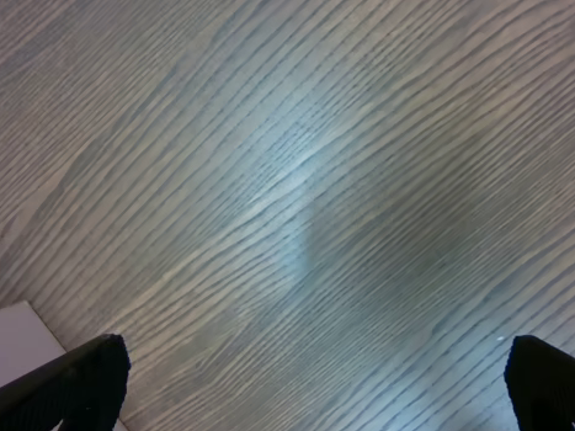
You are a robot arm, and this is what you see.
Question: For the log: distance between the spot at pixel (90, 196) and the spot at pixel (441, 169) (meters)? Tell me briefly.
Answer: Straight-line distance, the spot at pixel (90, 196) to the spot at pixel (441, 169): 0.282 m.

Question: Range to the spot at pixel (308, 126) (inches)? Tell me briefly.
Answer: The camera is separated from the spot at pixel (308, 126) by 12.1 in.

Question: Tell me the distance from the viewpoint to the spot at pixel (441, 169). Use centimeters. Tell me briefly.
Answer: Relative to the camera, the spot at pixel (441, 169) sits at a depth of 29.5 cm.

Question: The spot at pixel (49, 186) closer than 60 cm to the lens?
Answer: Yes

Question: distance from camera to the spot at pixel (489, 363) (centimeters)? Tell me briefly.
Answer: Along the camera's viewing axis, the spot at pixel (489, 363) is 30.2 cm out.

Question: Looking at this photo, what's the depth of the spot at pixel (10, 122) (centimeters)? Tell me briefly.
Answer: The depth of the spot at pixel (10, 122) is 34.2 cm.

